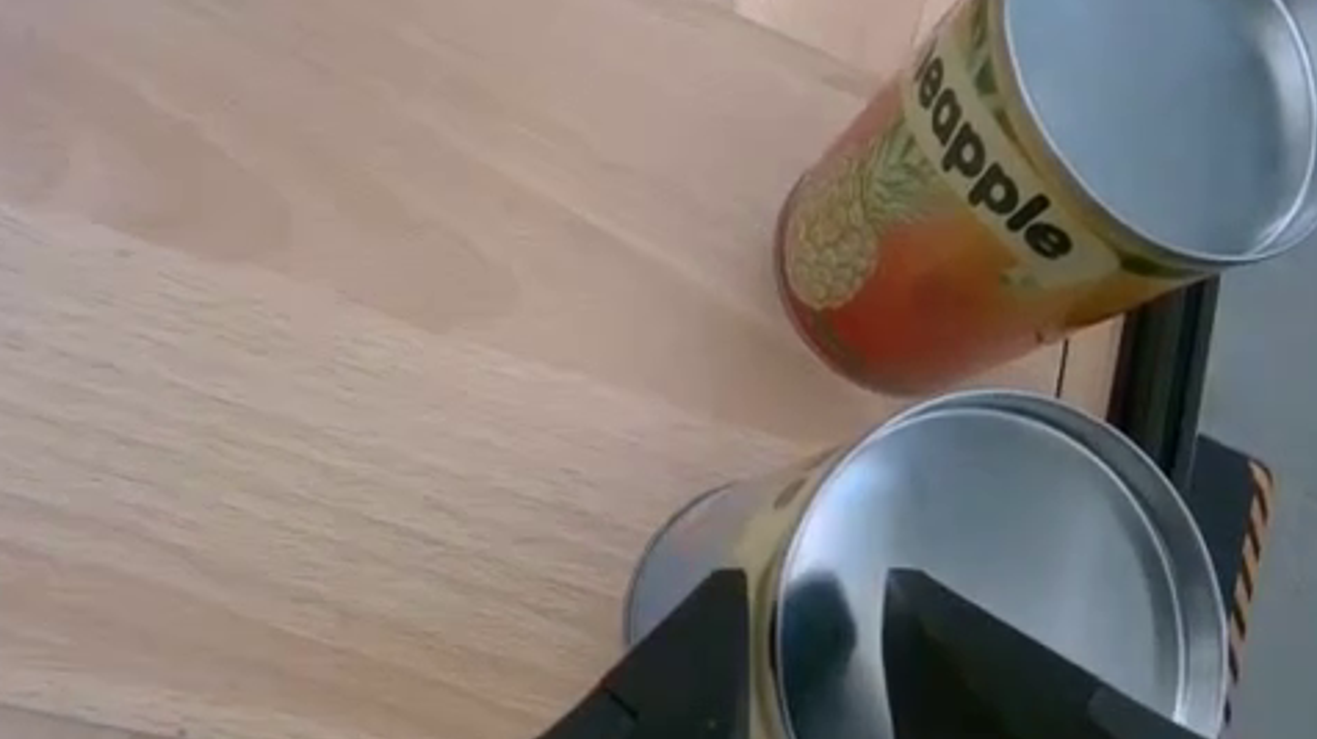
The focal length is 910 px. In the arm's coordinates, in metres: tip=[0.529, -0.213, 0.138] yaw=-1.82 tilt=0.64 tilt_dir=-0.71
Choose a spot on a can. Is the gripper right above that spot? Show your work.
Can: pixel (1099, 150)
Where the gripper would land: (813, 629)
Gap right in the picture ≈ 0.047 m
Gap up in the picture ≈ 0.073 m
Picture right, in the arm's axes = (cos(yaw), sin(yaw)) = (cos(-1.82), sin(-1.82)) = (-0.247, -0.969)
Picture up, in the arm's axes = (-sin(yaw), cos(yaw)) = (0.969, -0.247)
Move = gap right * picture right + gap up * picture up = 0.047 * (-0.247, -0.969) + 0.073 * (0.969, -0.247) = (0.059, -0.064) m
Goal = tip + move = (0.529, -0.213) + (0.059, -0.064) = (0.588, -0.277) m
Length of the move = sqrt(0.059^2 + (-0.064)^2) = 0.087 m
Lined up (within 0.02 m)? 0.087 >= 0.02, so no
